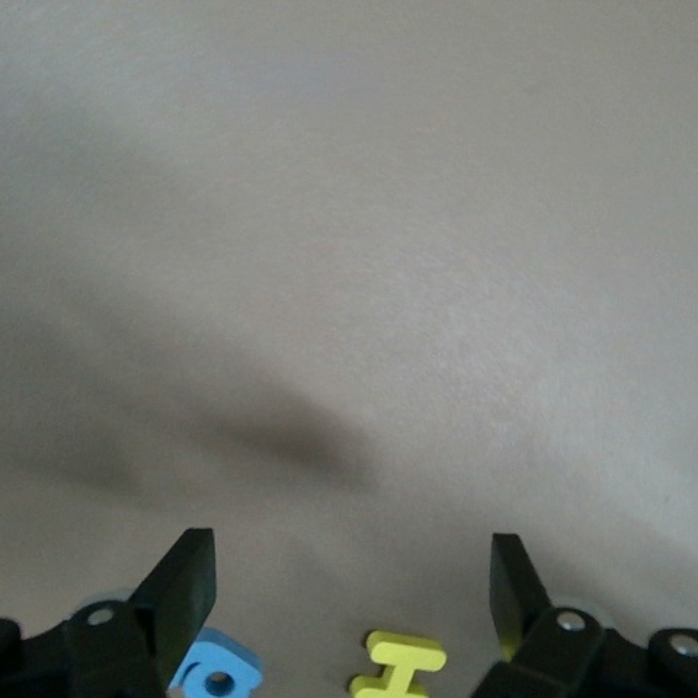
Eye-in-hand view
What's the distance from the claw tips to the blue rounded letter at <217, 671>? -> Close to 0.080 meters.
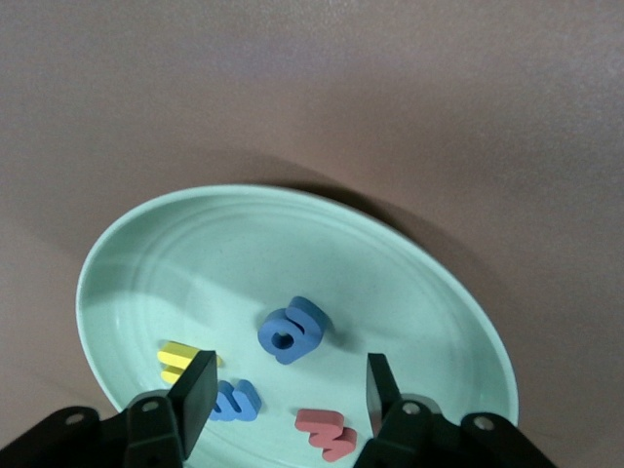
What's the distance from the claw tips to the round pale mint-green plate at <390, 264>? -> Close to 0.067 meters.
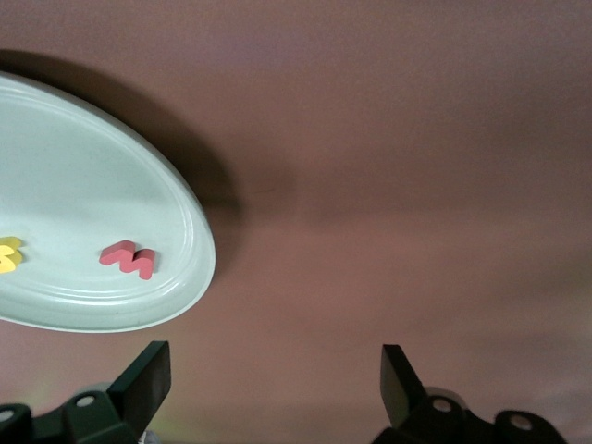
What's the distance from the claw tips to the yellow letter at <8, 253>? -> Close to 0.192 meters.
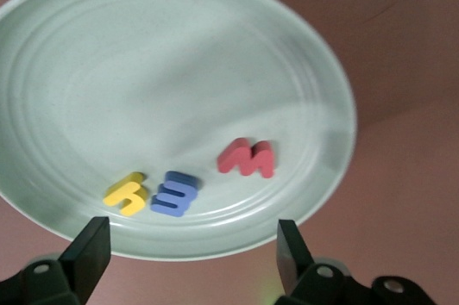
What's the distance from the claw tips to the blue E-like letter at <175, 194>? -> Close to 0.056 meters.
